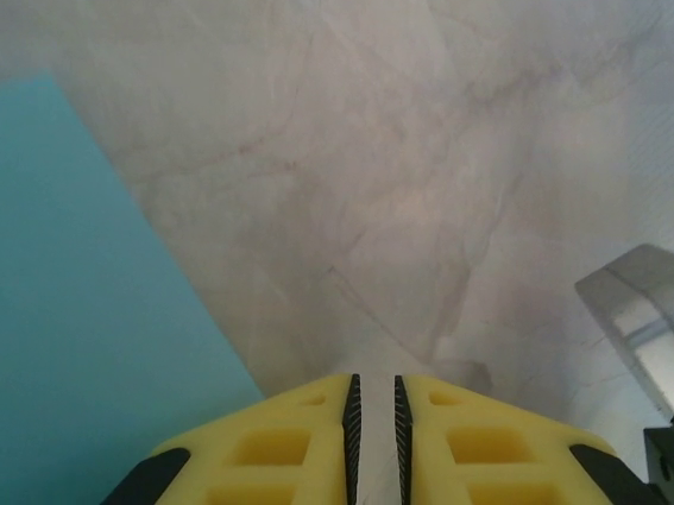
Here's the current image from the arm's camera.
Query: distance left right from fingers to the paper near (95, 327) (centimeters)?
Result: 4.3 centimeters to the left
